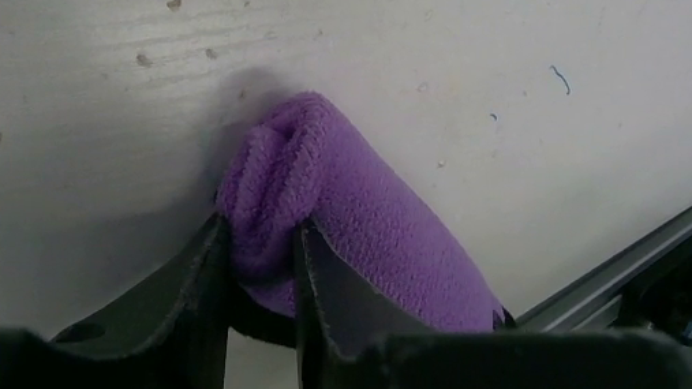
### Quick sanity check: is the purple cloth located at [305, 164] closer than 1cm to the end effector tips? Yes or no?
No.

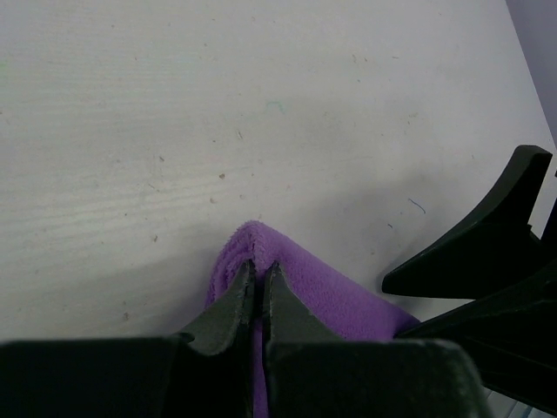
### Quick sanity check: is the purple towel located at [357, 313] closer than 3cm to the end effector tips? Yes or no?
No.

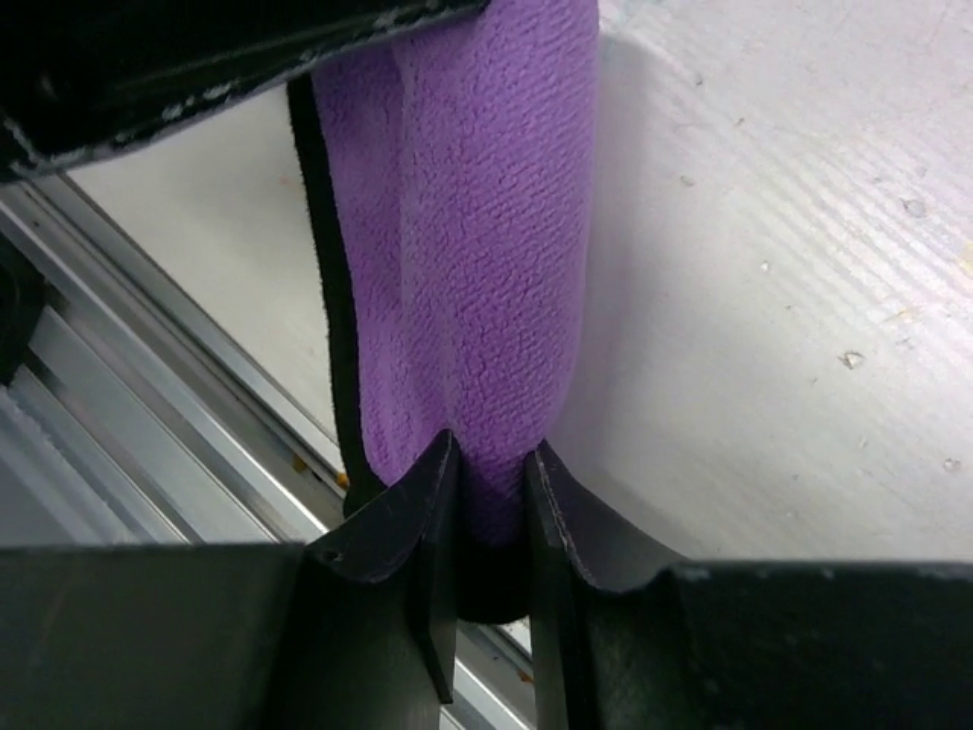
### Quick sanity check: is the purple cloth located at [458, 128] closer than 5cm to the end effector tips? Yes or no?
No.

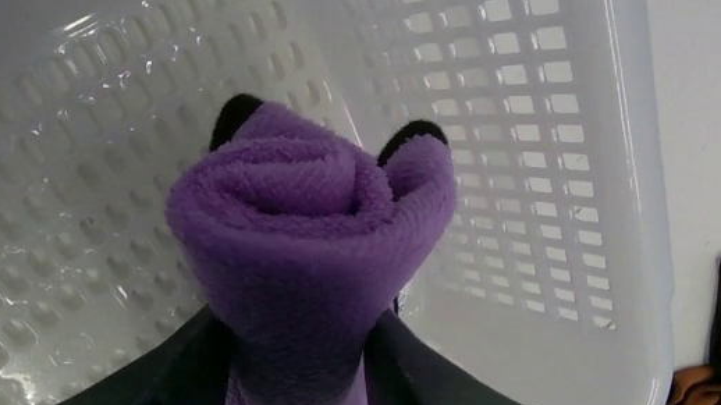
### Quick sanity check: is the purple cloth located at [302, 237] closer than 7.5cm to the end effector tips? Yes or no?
Yes.

